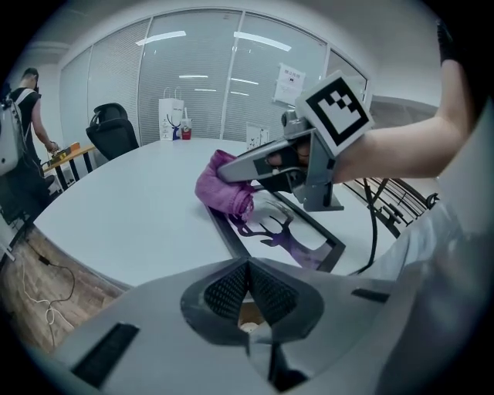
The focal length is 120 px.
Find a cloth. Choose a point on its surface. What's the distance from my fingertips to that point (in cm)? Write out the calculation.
Where the fingertips would meet: at (254, 252), depth ≈ 11.0 cm
Cloth: at (232, 197), depth ≈ 14.7 cm
Forward = object depth − fingertip depth = 14.7 − 11.0 = 3.7 cm
Right of the fingertips ≈ -2.6 cm
Down from the fingertips ≈ -5.5 cm
Total distance = √(forward² + right² + down²) = √(3.7² + (-2.6)² + (-5.5)²) = 7.1 cm
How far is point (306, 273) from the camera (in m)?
0.066
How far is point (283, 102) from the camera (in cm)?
109.1
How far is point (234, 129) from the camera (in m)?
1.208
